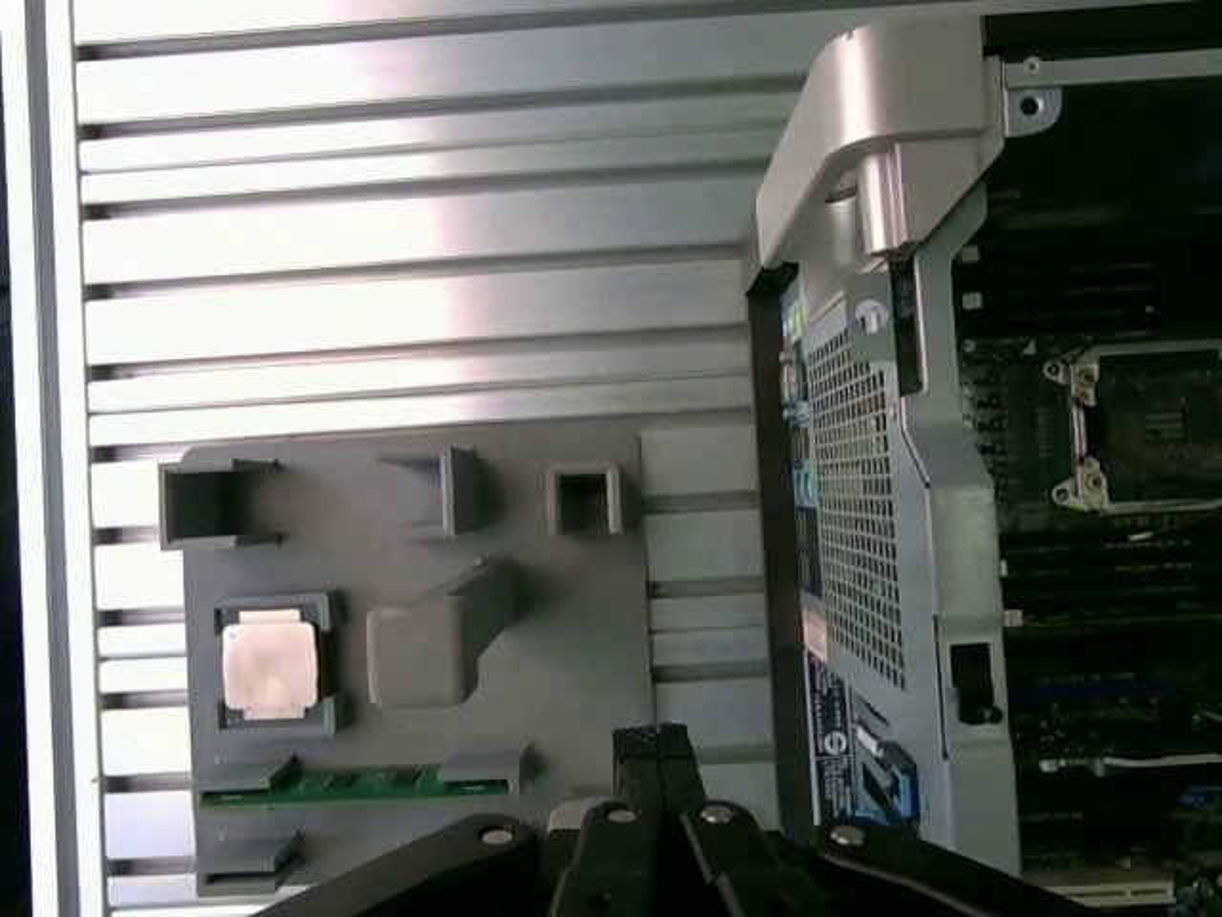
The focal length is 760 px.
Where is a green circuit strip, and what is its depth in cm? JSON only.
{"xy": [325, 788], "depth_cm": 33.5}
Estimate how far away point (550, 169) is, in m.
0.364
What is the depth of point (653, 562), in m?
0.358
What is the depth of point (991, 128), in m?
0.192
